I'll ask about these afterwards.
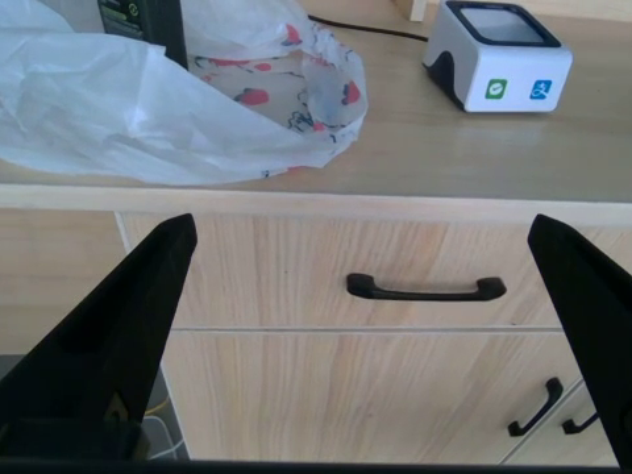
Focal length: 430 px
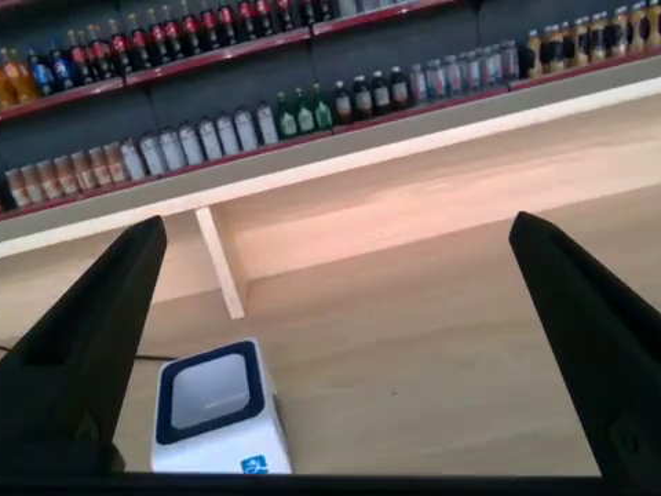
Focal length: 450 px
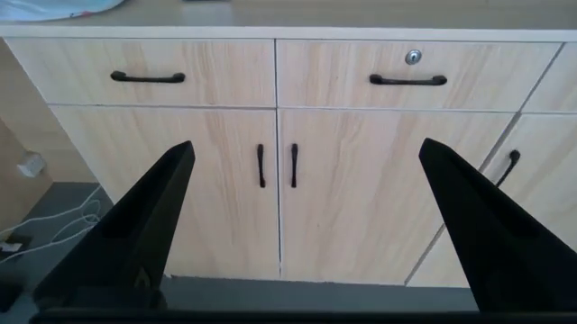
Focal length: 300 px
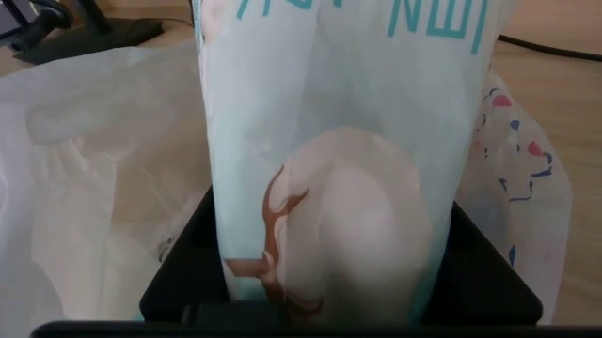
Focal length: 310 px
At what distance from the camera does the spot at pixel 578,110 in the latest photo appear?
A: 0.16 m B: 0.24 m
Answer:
B
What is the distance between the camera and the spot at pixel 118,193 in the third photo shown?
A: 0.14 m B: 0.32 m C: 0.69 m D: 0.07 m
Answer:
C
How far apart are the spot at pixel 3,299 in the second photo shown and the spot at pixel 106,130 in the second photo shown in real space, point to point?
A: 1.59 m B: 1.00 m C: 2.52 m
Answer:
A
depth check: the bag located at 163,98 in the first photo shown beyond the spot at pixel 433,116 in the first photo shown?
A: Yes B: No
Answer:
B
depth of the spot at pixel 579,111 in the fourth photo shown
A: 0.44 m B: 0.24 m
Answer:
B
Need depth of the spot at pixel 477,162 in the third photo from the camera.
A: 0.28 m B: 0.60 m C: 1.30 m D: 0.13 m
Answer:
B
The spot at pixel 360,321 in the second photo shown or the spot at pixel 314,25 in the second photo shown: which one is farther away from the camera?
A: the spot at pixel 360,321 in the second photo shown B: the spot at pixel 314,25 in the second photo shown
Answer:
B
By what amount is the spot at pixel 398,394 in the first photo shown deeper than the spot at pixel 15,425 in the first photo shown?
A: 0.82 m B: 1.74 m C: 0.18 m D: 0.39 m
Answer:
D
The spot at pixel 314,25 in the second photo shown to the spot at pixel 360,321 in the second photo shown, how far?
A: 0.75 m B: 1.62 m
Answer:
B
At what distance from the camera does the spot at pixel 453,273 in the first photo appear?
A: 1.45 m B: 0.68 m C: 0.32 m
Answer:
C
